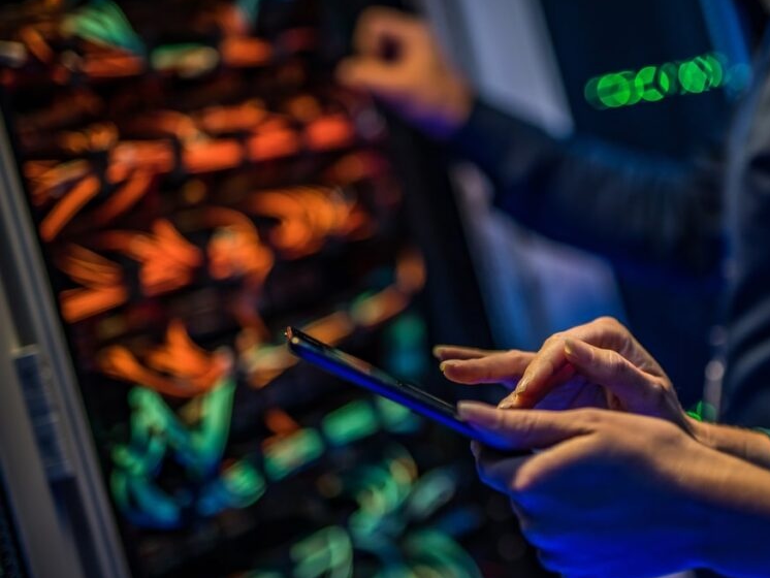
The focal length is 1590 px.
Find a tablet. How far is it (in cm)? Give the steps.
Position in the image: (382, 384)
Edge pixels: (287, 335), (509, 447)
Size in pixels = √((509 - 287)² + (447 - 335)²) = 249 px
Real size ≈ 17.0 cm
Distance from the camera = focal length × real size / size in pixels = 1590 × 17.0 / 249 = 108.6 cm
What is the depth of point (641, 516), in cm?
107.4
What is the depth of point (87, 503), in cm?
142.6
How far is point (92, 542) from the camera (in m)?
1.428
